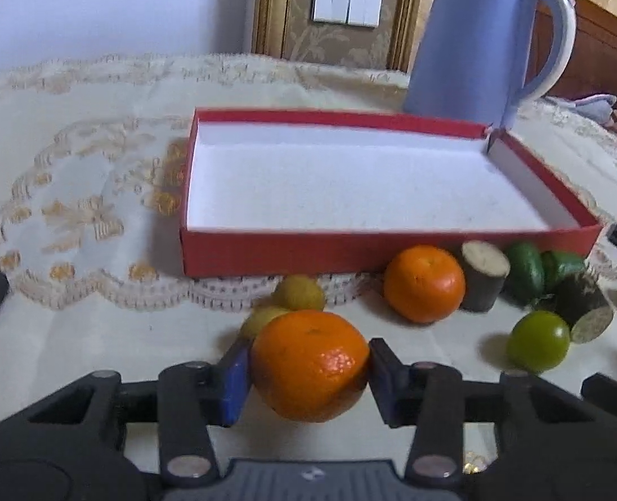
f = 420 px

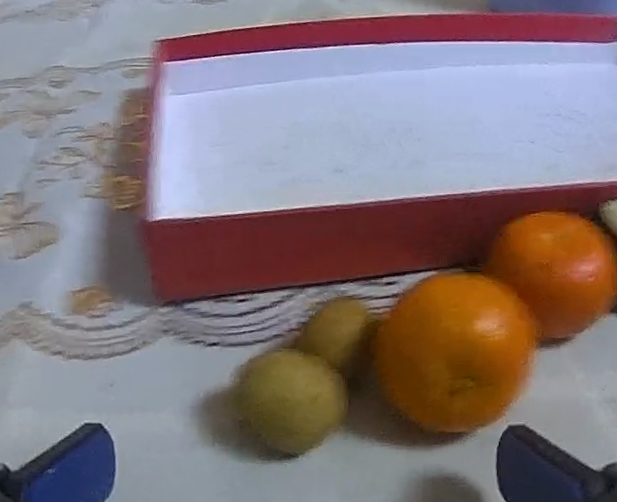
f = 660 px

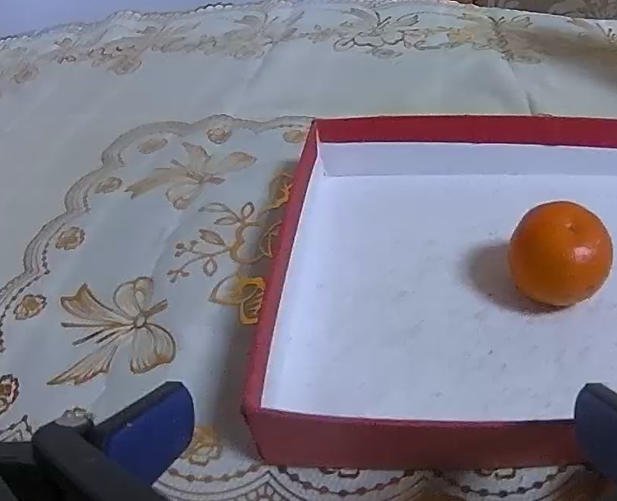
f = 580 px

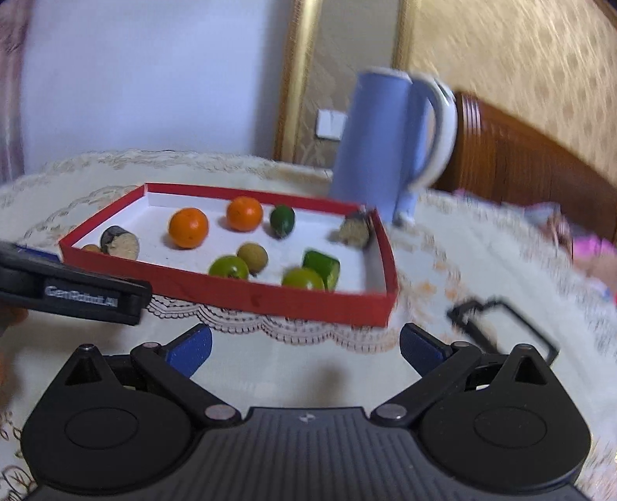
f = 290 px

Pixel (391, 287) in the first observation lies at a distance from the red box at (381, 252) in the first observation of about 3 cm.
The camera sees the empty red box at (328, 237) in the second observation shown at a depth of 22 cm.
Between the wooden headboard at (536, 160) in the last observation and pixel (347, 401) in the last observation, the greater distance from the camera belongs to the wooden headboard at (536, 160) in the last observation.
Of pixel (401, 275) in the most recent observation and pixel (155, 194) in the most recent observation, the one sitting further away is pixel (155, 194) in the most recent observation.
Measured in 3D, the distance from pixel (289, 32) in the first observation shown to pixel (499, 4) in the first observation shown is 64 cm.
